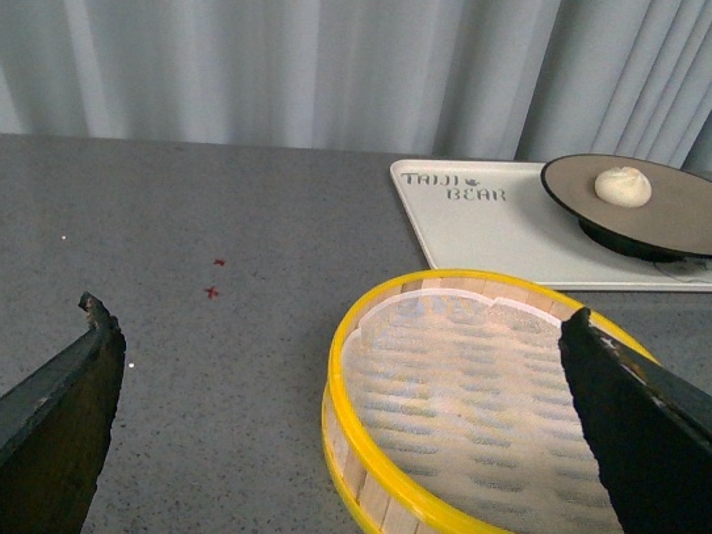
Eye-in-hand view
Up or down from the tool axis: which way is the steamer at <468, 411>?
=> down
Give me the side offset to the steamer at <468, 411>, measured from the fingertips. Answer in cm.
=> right: 11.2
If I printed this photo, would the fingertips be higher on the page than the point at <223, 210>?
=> no
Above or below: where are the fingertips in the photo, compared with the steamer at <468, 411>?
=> above
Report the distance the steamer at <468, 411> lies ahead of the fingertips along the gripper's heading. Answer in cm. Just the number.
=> 16.8
